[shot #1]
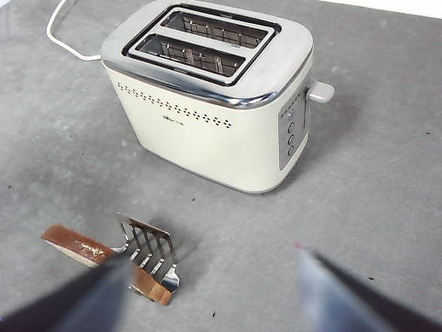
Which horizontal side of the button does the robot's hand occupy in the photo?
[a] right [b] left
b
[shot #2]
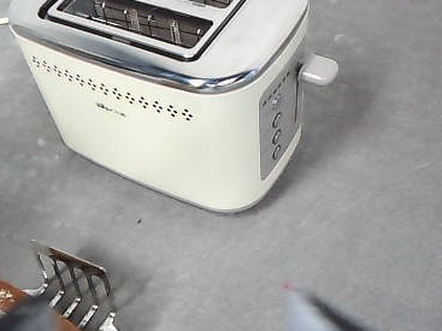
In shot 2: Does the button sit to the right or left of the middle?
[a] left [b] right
b
